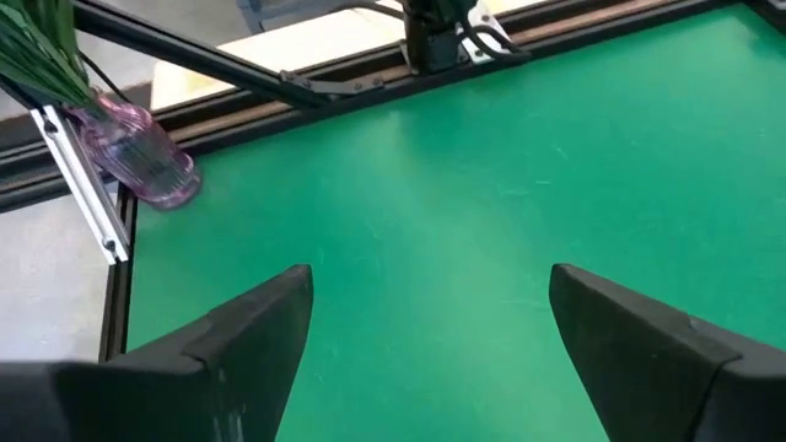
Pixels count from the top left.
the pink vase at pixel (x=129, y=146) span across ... 6.2 cm
